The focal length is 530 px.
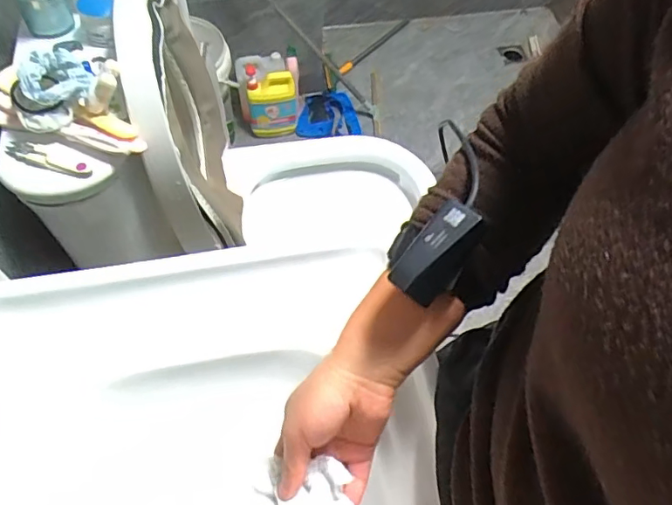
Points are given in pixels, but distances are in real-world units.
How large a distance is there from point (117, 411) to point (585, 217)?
1.436 feet

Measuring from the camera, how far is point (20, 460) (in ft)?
1.460

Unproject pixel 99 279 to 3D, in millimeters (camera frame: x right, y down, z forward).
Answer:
(-220, 25, 489)

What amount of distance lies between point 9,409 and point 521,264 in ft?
1.451

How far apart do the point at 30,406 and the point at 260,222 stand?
0.769m

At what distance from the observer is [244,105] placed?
1627 mm

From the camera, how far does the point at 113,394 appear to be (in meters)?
0.480

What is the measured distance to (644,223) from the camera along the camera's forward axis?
0.576 ft

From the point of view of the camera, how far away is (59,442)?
460 millimetres

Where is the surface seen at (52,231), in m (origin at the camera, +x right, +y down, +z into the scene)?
(-0.376, -0.028, 0.697)

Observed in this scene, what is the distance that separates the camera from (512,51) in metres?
1.987

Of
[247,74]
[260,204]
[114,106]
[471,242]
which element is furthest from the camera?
[247,74]

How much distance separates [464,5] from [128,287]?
6.256 feet

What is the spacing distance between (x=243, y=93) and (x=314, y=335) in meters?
1.253

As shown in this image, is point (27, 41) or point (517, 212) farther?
point (27, 41)

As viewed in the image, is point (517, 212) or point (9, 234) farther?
point (9, 234)

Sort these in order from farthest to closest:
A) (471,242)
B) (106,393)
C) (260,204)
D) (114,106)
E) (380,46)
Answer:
1. (380,46)
2. (260,204)
3. (114,106)
4. (106,393)
5. (471,242)

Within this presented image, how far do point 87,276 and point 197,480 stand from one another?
0.722 feet

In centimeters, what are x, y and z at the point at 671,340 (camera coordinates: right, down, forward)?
(10.2, 2.7, 15.9)

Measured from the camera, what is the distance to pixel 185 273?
499 millimetres

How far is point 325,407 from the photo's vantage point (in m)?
0.363

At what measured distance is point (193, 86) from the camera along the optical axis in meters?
0.873

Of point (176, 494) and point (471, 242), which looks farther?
point (176, 494)
